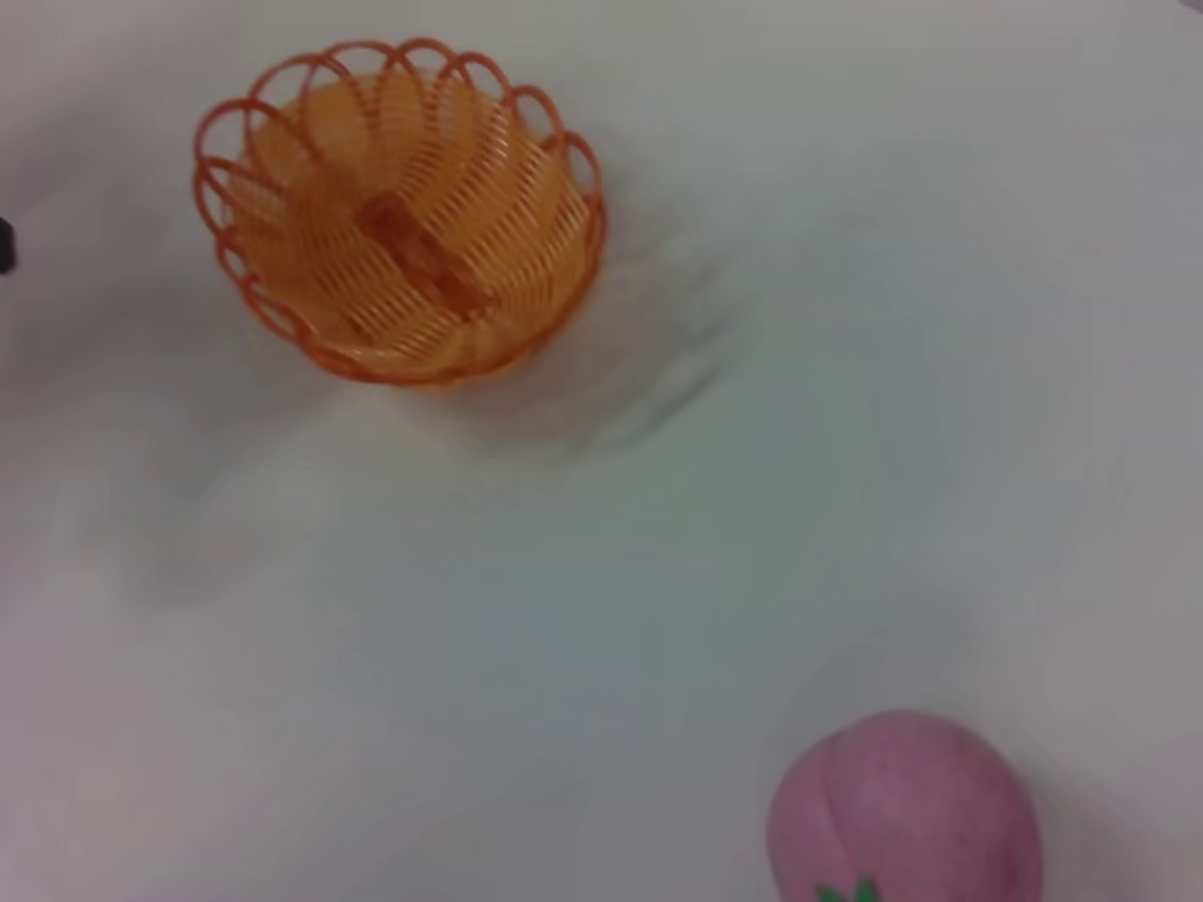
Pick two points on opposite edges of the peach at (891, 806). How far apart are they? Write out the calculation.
Actual span ≈ 6.3 cm
Edge pixels: (771, 806), (1032, 806)
Span in the image = 1032 − 771 = 261 px
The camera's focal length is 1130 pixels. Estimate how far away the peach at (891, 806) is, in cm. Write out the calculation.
Distance = focal length × actual span / span in the image = 1130 × 6.3 / 261 = 27.3 cm
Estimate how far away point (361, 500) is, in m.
0.39
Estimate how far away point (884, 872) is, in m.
0.26
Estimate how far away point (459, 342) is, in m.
0.41
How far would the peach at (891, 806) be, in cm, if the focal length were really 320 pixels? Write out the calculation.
Distance = focal length × actual span / span in the image = 320 × 6.3 / 261 = 7.7 cm
